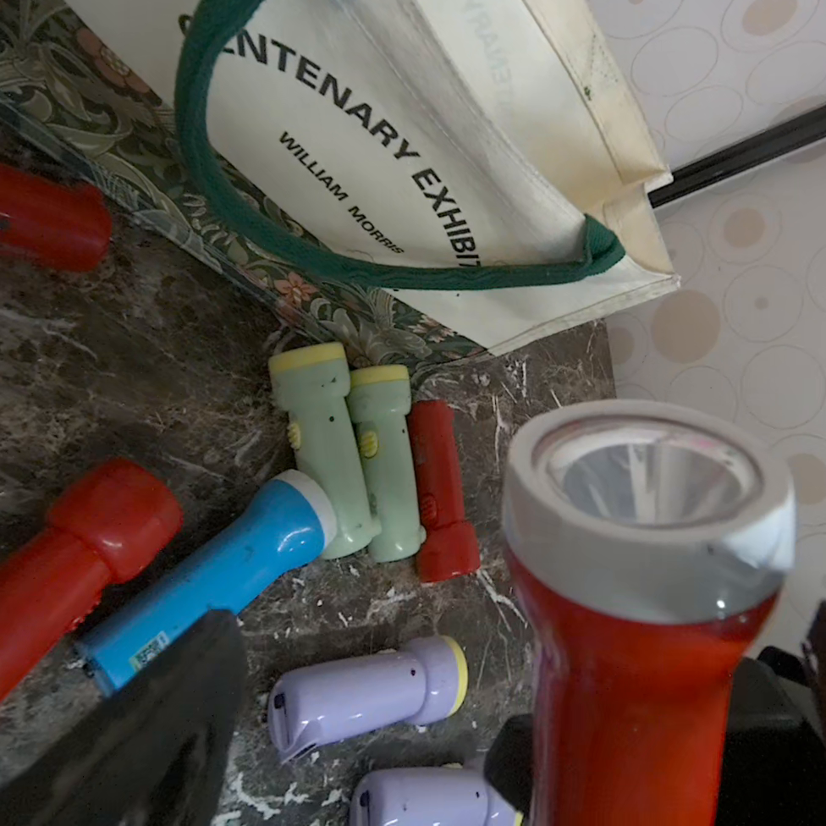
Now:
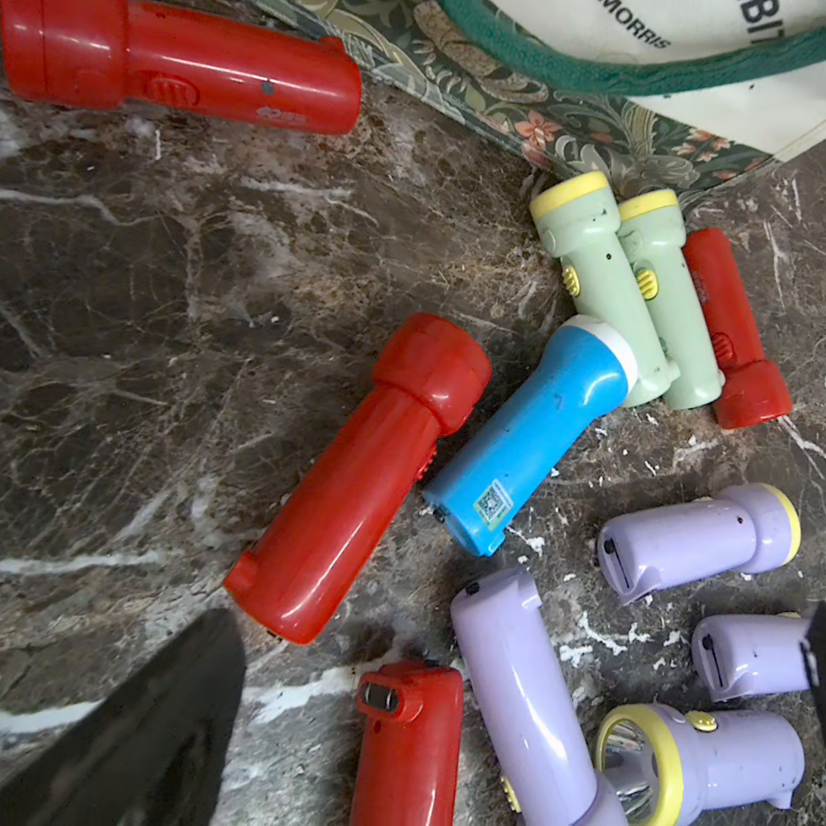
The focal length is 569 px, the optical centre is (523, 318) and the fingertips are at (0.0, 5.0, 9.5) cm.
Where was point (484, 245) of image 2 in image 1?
[213, 391]
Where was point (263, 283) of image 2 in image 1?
out of view
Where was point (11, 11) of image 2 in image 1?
out of view
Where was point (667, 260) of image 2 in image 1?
[390, 424]
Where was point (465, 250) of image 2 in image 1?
[190, 394]
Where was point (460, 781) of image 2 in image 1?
out of view
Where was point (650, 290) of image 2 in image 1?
[370, 450]
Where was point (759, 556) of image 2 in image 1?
[426, 707]
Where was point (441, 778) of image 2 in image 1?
out of view
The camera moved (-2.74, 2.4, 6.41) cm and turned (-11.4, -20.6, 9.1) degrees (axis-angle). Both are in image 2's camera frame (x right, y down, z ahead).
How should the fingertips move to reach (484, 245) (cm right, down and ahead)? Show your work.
Same point in image 1: (213, 391)
Lens distortion: small, but non-square pixels can throw off triangulation
Estimated depth ≈ 30.8 cm
Right of the camera ≈ -2.1 cm
Down from the camera ≈ -3.7 cm
Offset = (right, down, depth) - fingertips = (-2.1, -3.7, 30.8) - (0.0, 5.0, 9.5) = (-2.1, -8.7, 21.3) cm
Between the fingers? no
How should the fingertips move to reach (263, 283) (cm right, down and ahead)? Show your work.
Same point in image 1: out of view, so can't triangulate
Estimated depth ≈ 24.2 cm
Right of the camera = (x - centre x) · depth / focal length = (263 - 523) · 24.2 / 569 = -11.1 cm
Down from the camera = (y - centre y) · depth / focal length = (283 - 318) · 24.2 / 569 = -1.5 cm
Offset = (right, down, depth) - fingertips = (-11.1, -1.5, 24.2) - (0.0, 5.0, 9.5) = (-11.1, -6.5, 14.7) cm
Between the fingers? no
